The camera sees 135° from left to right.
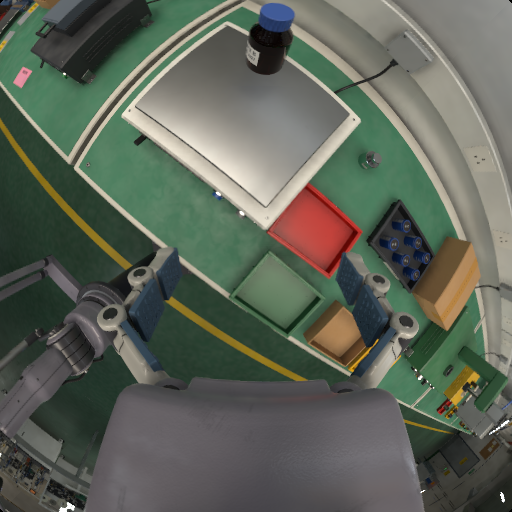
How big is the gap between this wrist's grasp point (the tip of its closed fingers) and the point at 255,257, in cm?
37.8

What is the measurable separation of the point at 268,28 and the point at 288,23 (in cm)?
2.9

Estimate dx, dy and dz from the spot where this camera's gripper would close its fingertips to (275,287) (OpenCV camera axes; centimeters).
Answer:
(4.6, 7.4, 39.7)

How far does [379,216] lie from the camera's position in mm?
527

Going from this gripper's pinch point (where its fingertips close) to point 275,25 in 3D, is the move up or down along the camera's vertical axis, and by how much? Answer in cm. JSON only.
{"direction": "up", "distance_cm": 31.4}

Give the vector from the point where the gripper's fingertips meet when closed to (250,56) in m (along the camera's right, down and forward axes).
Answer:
(-0.012, -0.337, 0.112)

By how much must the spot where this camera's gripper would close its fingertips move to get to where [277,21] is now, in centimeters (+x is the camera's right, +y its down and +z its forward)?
(2.6, -31.2, 2.2)

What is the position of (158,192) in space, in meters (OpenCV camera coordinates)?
(-0.228, -0.148, 0.457)

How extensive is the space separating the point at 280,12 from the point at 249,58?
11.4cm

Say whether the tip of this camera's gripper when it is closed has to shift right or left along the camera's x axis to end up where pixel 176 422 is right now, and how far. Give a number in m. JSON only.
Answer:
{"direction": "left", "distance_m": 0.020}

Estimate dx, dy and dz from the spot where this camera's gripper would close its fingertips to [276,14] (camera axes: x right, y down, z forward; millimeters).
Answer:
(25, -325, 16)

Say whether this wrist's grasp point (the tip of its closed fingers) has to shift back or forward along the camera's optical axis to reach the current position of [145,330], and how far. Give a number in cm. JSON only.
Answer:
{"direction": "back", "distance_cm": 4.8}

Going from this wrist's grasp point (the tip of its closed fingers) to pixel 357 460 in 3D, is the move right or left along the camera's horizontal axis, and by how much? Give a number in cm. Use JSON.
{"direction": "right", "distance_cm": 1.9}

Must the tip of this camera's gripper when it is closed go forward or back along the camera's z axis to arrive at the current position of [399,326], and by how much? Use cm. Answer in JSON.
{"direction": "back", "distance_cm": 6.3}

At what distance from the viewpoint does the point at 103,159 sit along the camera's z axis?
41.7 cm

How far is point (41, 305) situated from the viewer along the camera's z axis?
4.089 ft

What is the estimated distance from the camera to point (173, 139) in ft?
1.09

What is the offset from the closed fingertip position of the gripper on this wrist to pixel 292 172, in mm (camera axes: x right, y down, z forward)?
(60, -148, 209)

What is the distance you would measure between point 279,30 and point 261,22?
0.03 metres

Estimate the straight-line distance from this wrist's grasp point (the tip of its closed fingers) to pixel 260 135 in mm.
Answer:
282
